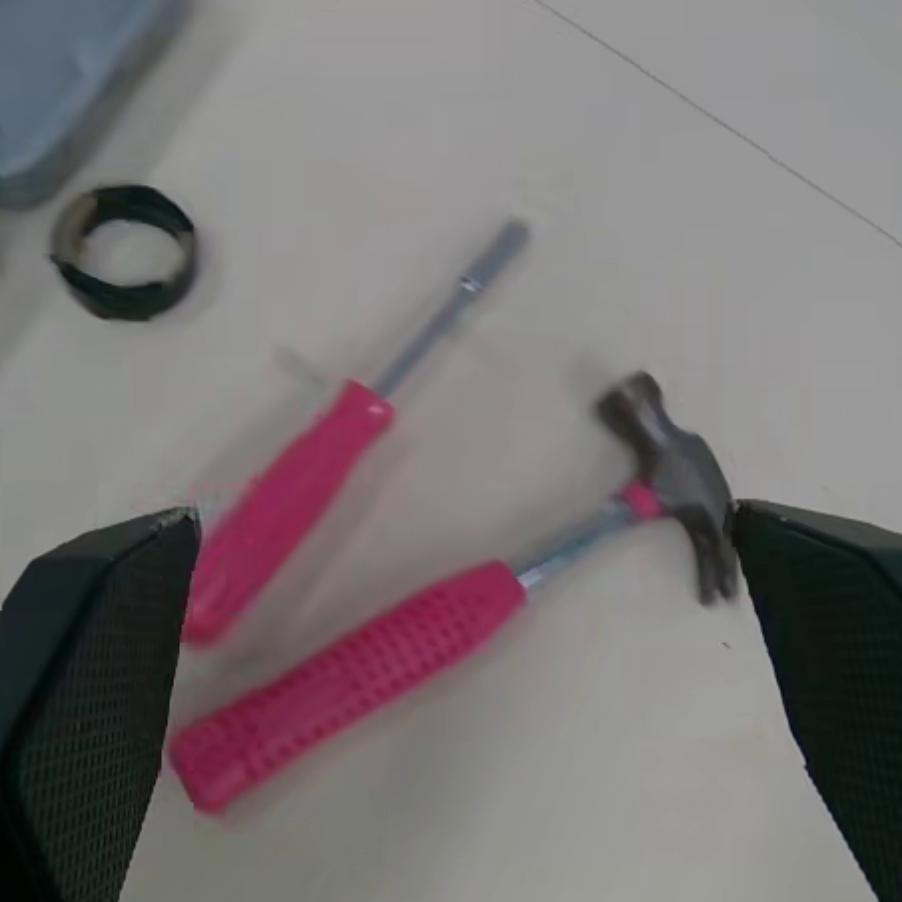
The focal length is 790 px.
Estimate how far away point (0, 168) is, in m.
0.231
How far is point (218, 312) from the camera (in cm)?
24.8
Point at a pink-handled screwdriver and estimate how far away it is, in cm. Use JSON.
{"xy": [290, 495], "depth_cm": 21.5}
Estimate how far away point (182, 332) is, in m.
0.245
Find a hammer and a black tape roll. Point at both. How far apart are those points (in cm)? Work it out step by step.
Hammer: at (246, 741), depth ~ 19.5 cm
Black tape roll: at (116, 202), depth ~ 24.5 cm
Offset in the image plane ~ 15.9 cm
Depth offset = 24.5 - 19.5 = 5.0 cm
Straight-line distance = sqrt(offset in the image plane**2 + depth offset**2) = sqrt(15.9**2 + 5.0**2) = 16.7 cm
